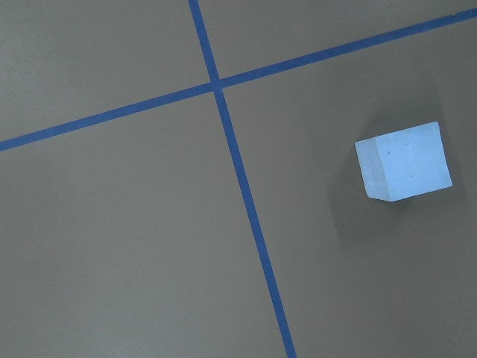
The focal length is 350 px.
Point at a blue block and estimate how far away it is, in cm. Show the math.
Location: (403, 164)
Endpoints: (395, 132), (411, 195)
Size in pixels = sqrt((411 - 395)**2 + (195 - 132)**2) = 65 px
Actual size ~ 5.9 cm
Depth = focal length * actual size / size in pixels = 350 * 5.9 / 65 = 31.8 cm
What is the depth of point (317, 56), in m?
0.374
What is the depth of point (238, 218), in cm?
38.1
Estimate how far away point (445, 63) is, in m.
0.374
